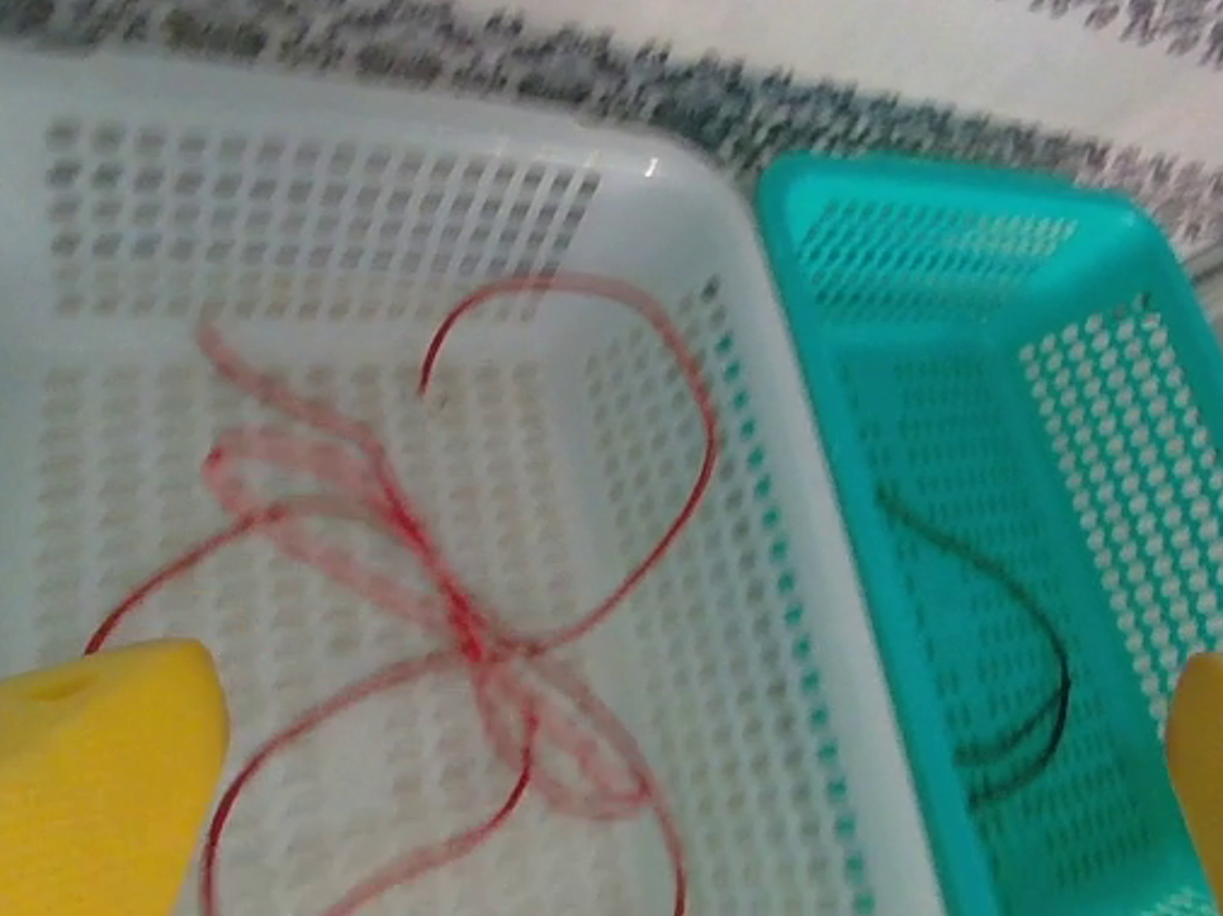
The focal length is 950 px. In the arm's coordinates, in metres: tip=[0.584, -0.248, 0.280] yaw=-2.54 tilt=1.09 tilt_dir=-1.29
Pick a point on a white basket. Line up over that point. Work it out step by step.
White basket: pixel (114, 196)
Where the gripper would land: (261, 841)
Offset right in the picture: about -0.087 m
Offset up in the picture: about 0.161 m
Picture right, in the arm's axes = (cos(yaw), sin(yaw)) = (cos(-2.54), sin(-2.54)) = (-0.824, -0.566)
Picture up, in the arm's axes = (-sin(yaw), cos(yaw)) = (0.566, -0.824)
Move = offset right * picture right + offset up * picture up = -0.087 * (-0.824, -0.566) + 0.161 * (0.566, -0.824) = (0.163, -0.083) m
Goal = tip + move = (0.584, -0.248) + (0.163, -0.083) = (0.747, -0.331) m
Length of the move = sqrt(0.163^2 + (-0.083)^2) = 0.183 m
Already lined up (within 0.02 m)? 0.183 >= 0.02, so no
